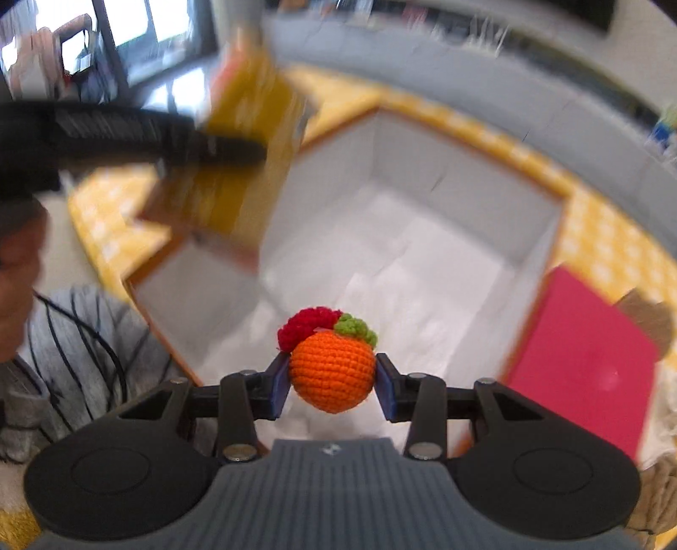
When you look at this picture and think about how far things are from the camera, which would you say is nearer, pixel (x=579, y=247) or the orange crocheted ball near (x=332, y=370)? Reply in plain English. In this photo, of pixel (x=579, y=247) and the orange crocheted ball near (x=332, y=370), the one closer to the camera is the orange crocheted ball near (x=332, y=370).
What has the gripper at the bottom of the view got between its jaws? a small crocheted toy
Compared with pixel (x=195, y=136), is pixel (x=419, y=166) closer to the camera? No.
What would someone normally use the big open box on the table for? holding or storing things
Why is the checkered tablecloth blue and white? The checkered tablecloth is actually yellow and white, not blue and white.
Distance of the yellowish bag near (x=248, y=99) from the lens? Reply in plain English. Looking through the camera, the yellowish bag near (x=248, y=99) is about 0.134 meters away.
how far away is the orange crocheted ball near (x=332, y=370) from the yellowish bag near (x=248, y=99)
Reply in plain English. The straight-line distance between the yellowish bag near (x=248, y=99) and the orange crocheted ball near (x=332, y=370) is 0.132 meters.
